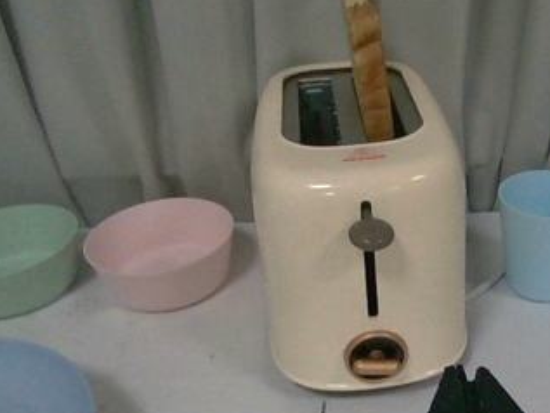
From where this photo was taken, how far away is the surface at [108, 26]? It's about 55.3 cm away.
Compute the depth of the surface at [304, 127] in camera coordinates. Roughly 45.6 cm.
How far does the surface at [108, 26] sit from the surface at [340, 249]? Looks like 28.1 cm.
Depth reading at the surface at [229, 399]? 45.9 cm from the camera.
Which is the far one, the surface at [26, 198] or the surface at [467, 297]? I think the surface at [26, 198].
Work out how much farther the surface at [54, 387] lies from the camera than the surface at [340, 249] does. 6.6 cm, approximately.
